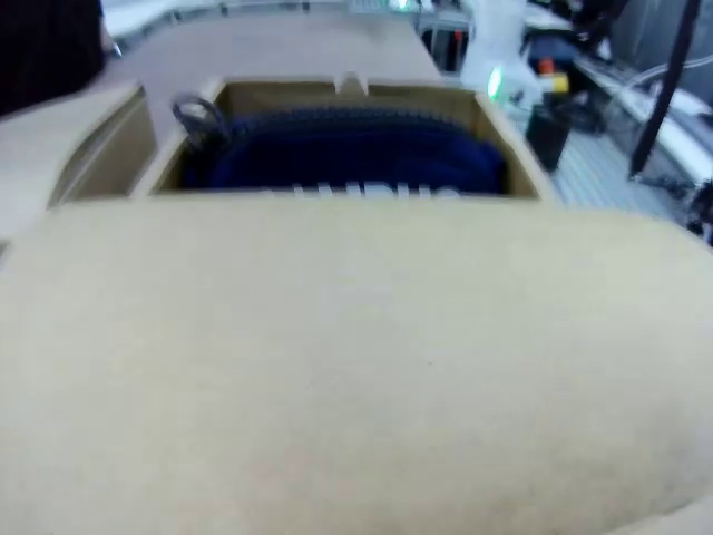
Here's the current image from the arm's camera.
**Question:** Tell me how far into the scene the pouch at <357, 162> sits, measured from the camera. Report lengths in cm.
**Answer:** 26.5 cm, roughly.

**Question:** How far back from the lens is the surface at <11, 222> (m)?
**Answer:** Roughly 0.171 m.

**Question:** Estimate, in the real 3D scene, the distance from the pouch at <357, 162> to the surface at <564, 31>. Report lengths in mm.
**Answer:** 1974 mm or so.

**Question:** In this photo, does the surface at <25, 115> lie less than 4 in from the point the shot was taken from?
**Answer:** no

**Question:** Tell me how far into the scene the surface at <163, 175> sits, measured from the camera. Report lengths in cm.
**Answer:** That's 21.4 cm.

